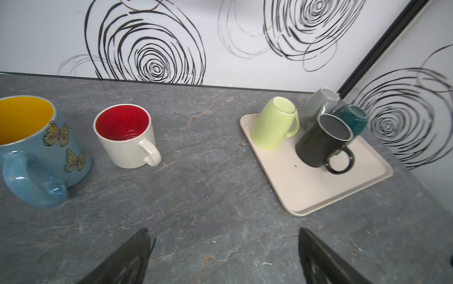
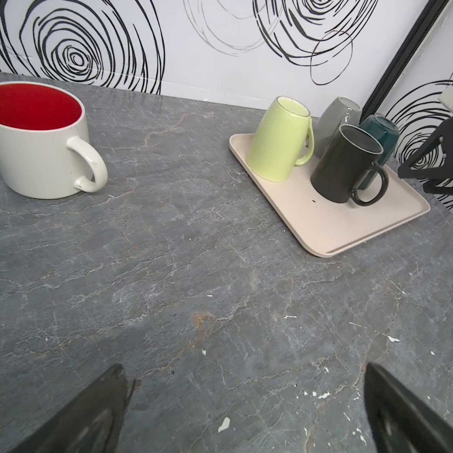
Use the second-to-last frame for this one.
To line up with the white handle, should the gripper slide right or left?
Left

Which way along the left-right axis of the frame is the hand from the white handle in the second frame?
Right

